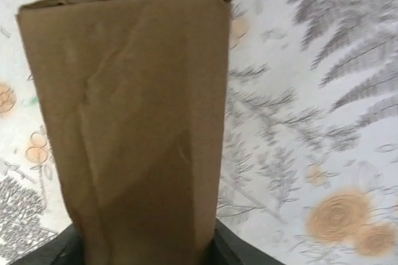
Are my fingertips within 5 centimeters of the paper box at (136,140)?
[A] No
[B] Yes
A
